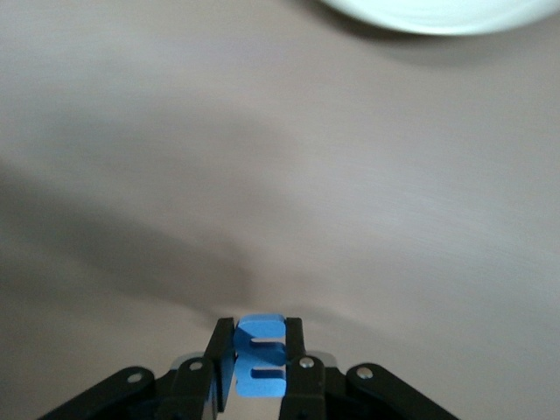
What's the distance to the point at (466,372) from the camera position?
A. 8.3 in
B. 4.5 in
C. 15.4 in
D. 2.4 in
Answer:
A.
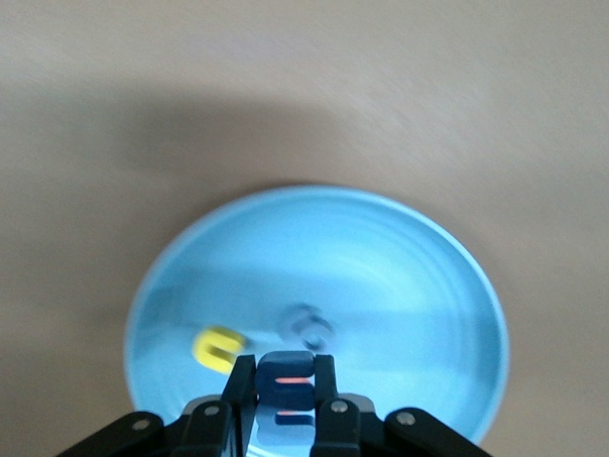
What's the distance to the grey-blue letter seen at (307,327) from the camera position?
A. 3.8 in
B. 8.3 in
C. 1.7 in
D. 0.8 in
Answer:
B.
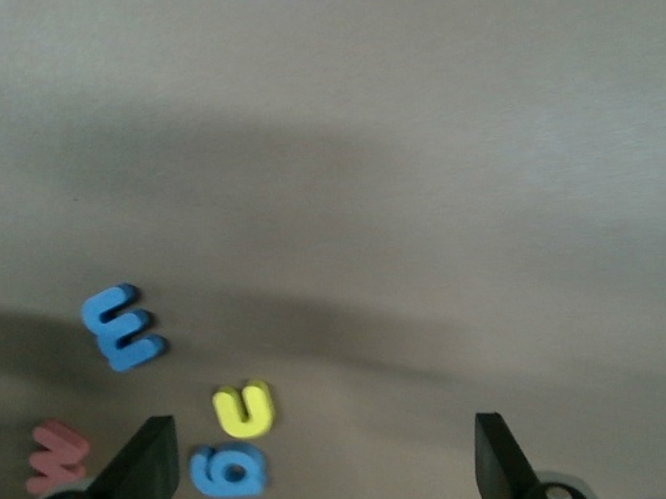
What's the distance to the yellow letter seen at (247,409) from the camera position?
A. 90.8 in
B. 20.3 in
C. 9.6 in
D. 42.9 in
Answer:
C.
